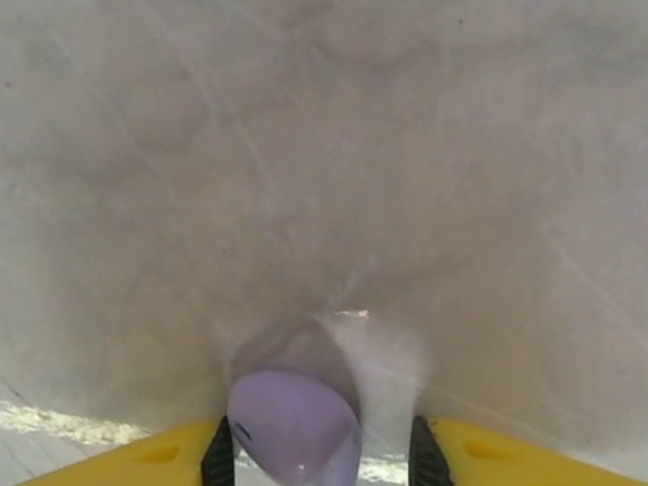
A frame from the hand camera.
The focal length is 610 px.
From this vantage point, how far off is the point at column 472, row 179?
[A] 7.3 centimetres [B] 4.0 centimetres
[A] 7.3 centimetres

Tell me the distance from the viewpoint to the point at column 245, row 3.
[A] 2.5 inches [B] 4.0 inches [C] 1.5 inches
[A] 2.5 inches

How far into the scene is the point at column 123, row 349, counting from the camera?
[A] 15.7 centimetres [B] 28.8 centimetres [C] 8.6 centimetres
[C] 8.6 centimetres

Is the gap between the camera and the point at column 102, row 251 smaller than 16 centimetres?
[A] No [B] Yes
[B] Yes

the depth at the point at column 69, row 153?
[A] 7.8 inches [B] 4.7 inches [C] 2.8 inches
[C] 2.8 inches

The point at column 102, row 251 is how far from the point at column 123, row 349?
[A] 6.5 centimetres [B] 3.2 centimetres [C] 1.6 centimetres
[C] 1.6 centimetres

